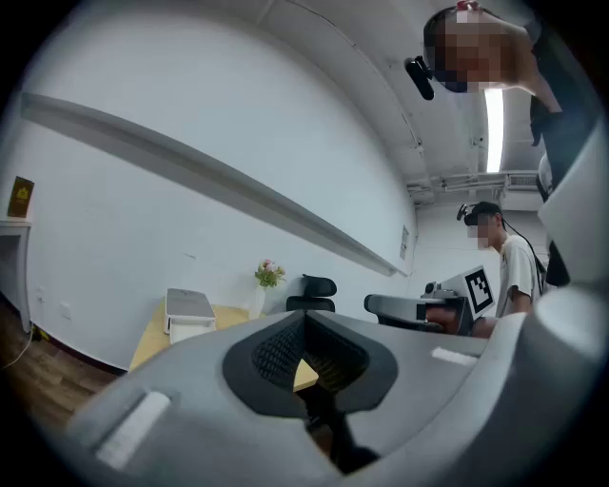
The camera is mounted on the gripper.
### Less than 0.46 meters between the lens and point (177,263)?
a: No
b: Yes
a

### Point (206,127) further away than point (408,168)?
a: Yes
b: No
b

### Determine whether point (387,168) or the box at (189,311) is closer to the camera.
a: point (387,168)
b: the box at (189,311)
b

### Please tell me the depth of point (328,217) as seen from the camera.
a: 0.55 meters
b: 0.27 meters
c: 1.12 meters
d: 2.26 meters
c

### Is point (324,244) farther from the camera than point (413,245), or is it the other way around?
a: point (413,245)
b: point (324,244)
a

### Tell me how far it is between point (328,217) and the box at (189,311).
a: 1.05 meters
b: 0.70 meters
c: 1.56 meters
a

